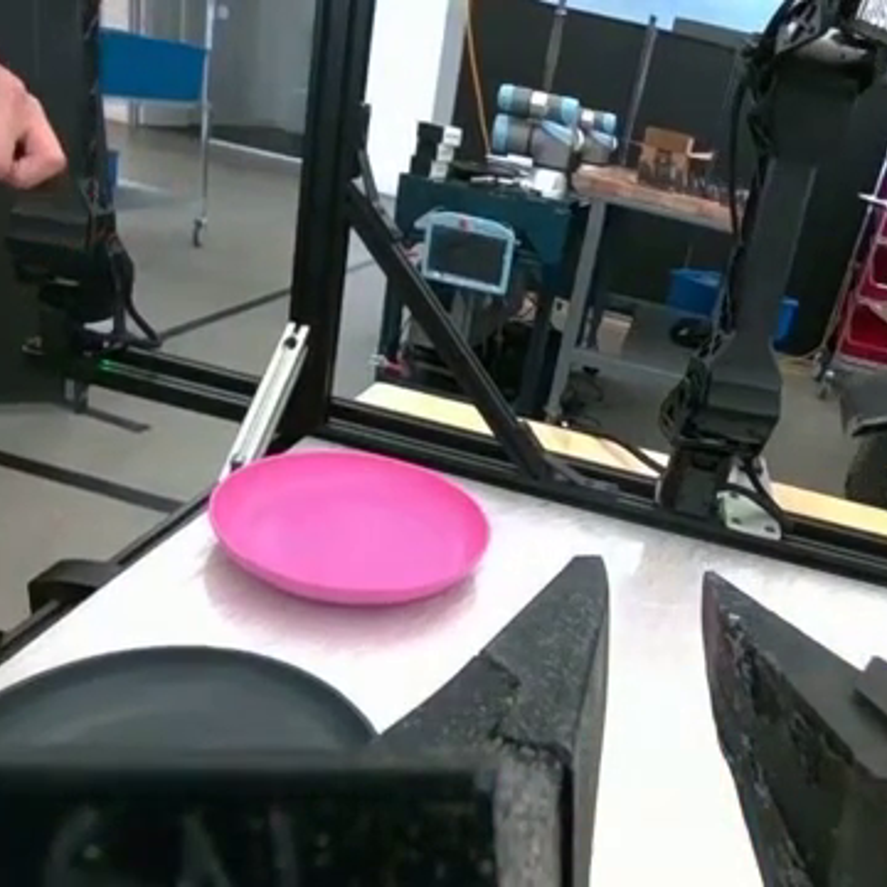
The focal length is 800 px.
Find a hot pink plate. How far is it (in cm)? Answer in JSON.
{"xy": [346, 526], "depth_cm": 58.1}
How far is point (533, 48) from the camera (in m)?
3.805
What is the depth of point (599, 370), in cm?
301.9
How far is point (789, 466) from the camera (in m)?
3.127
